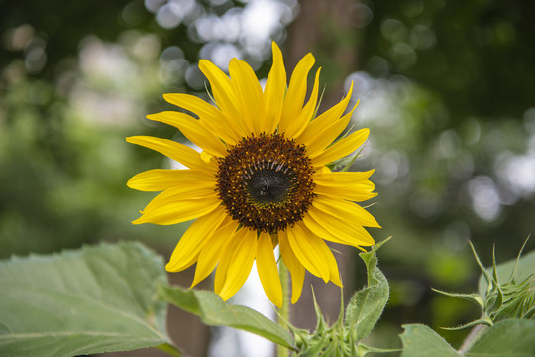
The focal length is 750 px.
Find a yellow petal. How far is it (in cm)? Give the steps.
Pixel: (274, 91)
Opposite edges: (270, 133), (275, 43)
Size in pixels = sqrt((275 - 270)^2 + (133 - 43)^2) = 90 px
Actual size: about 4.7 cm
Depth = focal length * actual size / size in pixels = 750 * 4.7 / 90 = 39.2 cm
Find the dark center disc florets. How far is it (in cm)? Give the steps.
Pixel: (266, 181)
Opposite edges: (229, 148), (302, 216)
Size in pixels = sqrt((302 - 229)^2 + (216 - 148)^2) = 100 px
Actual size: about 5.6 cm
Depth = focal length * actual size / size in pixels = 750 * 5.6 / 100 = 42.0 cm
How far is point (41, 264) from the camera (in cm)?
47.2
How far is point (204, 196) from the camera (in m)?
0.421
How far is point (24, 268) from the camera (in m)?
0.463
